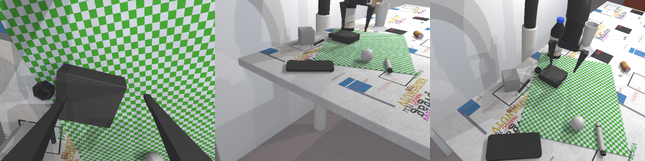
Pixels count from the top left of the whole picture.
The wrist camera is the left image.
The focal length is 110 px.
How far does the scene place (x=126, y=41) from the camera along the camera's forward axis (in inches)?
5.54

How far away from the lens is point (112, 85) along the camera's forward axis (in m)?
0.141

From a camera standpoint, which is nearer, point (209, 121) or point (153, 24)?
point (153, 24)

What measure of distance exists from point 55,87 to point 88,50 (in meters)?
0.081

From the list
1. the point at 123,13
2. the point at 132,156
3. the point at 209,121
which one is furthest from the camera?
the point at 132,156

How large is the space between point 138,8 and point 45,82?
0.516ft

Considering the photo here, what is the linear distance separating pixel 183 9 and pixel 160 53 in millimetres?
50

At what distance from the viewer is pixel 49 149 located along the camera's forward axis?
272 millimetres

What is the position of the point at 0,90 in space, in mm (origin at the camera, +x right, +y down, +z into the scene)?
(-175, 16, 184)

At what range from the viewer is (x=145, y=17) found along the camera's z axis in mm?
127

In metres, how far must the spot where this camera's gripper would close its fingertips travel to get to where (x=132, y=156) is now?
0.240

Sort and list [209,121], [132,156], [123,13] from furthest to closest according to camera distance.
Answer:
1. [132,156]
2. [209,121]
3. [123,13]

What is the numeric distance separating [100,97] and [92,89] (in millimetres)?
16

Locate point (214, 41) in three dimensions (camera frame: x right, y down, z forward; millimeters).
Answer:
(133, -48, 140)

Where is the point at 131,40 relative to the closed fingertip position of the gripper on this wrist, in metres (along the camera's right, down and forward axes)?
(0.033, -0.067, 0.008)

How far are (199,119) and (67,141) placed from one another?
27.5 cm

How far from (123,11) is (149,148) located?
0.930 feet

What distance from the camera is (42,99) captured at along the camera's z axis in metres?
0.172

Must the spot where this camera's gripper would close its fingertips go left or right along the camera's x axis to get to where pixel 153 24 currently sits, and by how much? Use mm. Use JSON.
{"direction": "right", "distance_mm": 56}

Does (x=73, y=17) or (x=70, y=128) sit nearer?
(x=73, y=17)

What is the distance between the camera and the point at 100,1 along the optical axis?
0.120m

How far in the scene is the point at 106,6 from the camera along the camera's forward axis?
4.82 inches

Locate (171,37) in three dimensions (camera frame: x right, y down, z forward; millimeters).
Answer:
(78, -53, 138)

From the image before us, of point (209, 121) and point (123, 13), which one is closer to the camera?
point (123, 13)

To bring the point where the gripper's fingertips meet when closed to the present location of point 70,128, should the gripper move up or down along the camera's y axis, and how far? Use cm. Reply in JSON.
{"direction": "down", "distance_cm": 8.0}

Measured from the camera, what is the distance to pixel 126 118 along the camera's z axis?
212 mm

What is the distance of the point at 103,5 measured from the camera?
122mm
